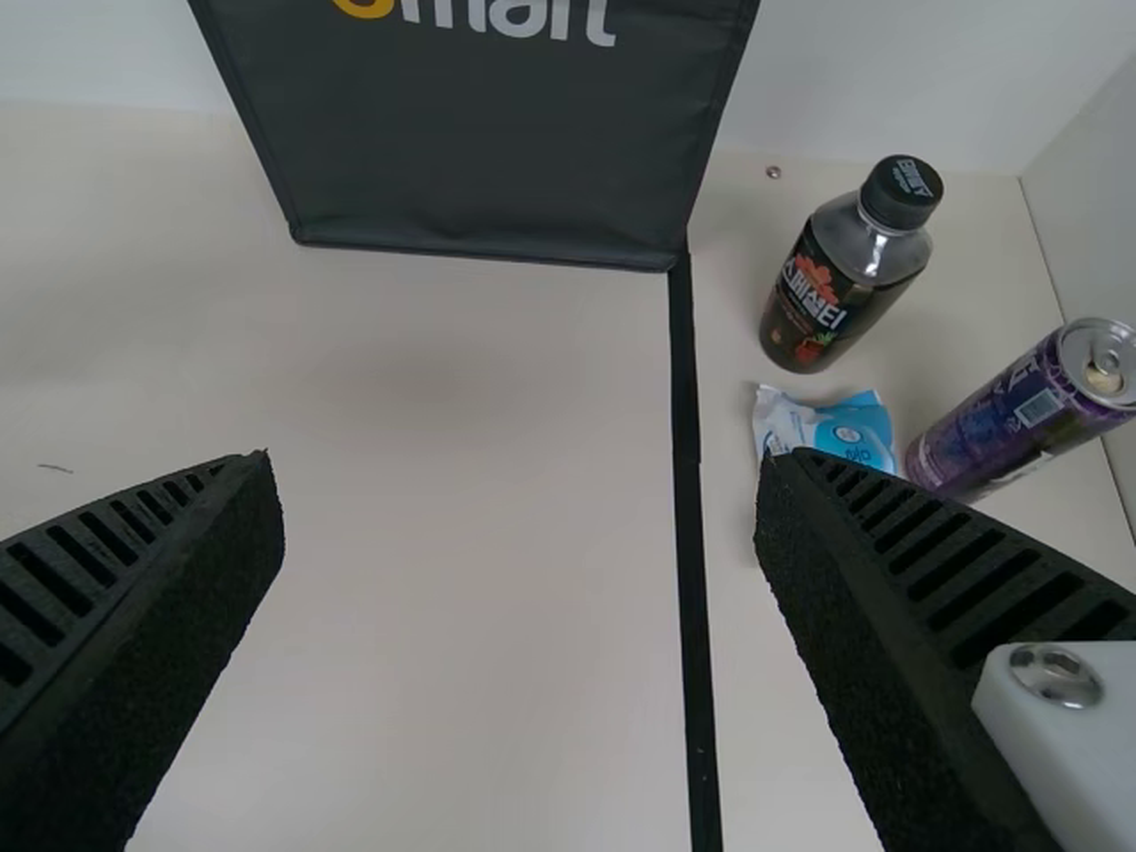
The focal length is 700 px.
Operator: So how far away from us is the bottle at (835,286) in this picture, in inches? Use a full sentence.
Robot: The bottle at (835,286) sits 16.5 in from the camera.
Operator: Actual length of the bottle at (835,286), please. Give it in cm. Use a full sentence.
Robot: From one end to the other, the bottle at (835,286) is roughly 16.2 cm.
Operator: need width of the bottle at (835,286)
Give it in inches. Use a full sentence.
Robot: The width of the bottle at (835,286) is 2.8 in.
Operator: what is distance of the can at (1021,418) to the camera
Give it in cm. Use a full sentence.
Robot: In camera coordinates, the can at (1021,418) has a depth of 38.1 cm.
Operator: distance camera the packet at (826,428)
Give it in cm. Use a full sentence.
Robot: Relative to the camera, the packet at (826,428) sits at a depth of 43.0 cm.
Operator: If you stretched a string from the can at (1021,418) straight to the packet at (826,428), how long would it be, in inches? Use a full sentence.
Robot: A string stretched from the can at (1021,418) to the packet at (826,428) would measure 4.1 in.
